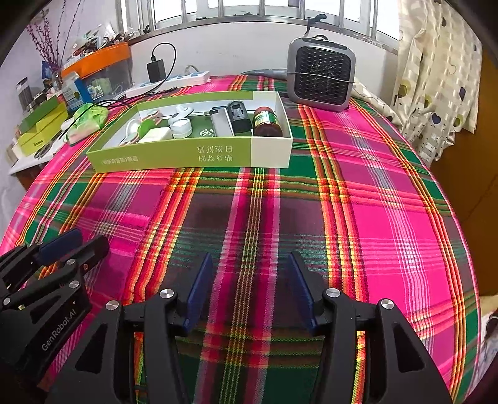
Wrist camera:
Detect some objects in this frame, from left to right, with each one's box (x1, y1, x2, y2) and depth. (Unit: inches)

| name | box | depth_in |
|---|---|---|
| green cardboard box | [87, 91, 293, 173] | 6.6 |
| white power strip | [125, 71, 210, 98] | 15.5 |
| black power adapter | [147, 43, 176, 83] | 15.3 |
| black plastic device | [147, 59, 166, 83] | 14.9 |
| silver rectangular device | [209, 107, 234, 137] | 7.9 |
| black plastic device | [227, 101, 252, 134] | 8.5 |
| brown glass jar | [253, 107, 283, 137] | 7.3 |
| gray space heater | [287, 38, 355, 112] | 9.4 |

